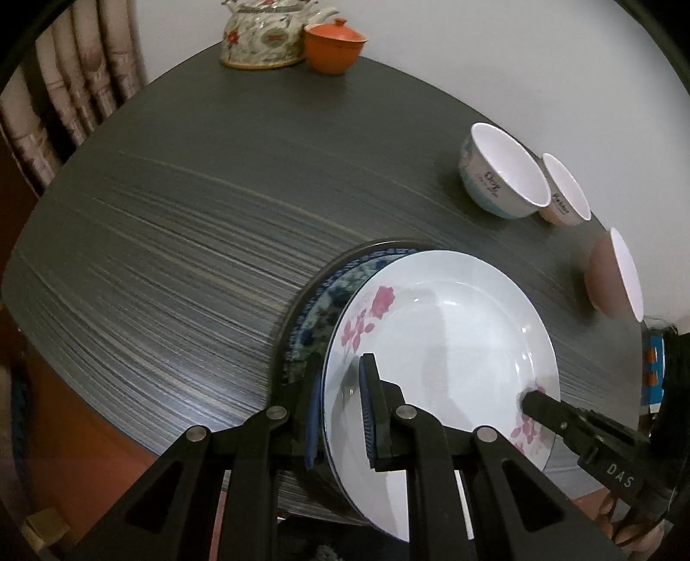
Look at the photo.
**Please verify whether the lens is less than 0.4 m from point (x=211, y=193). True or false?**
true

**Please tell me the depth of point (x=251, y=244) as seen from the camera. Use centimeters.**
approx. 18.4 cm

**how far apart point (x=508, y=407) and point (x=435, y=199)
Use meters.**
approx. 0.197 m

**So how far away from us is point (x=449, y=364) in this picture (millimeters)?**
approx. 151 mm

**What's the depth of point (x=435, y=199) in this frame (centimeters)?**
approx. 24.3 cm

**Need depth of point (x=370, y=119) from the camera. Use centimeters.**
approx. 26.3 cm

